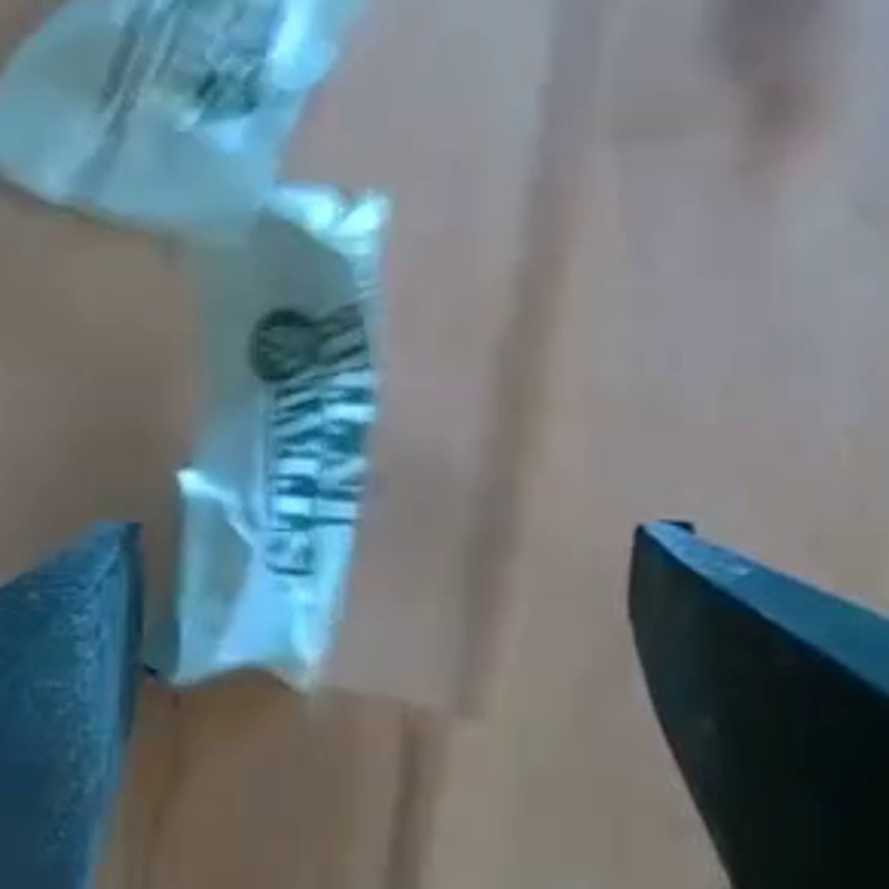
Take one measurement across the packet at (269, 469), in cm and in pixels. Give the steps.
Actual size ≈ 5.6 cm
Endpoints: (248, 666), (301, 186)
Size in pixels = √((301 - 248)² + (666 - 186)²) = 483 px
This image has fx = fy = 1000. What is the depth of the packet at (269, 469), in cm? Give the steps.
Depth = focal length · actual size / size in pixels = 1000 · 5.6 / 483 = 11.6 cm
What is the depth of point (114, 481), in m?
0.12
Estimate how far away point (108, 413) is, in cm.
11.6
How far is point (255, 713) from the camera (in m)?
0.11
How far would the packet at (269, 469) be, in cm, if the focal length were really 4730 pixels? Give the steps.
Depth = focal length · actual size / size in pixels = 4730 · 5.6 / 483 = 54.8 cm
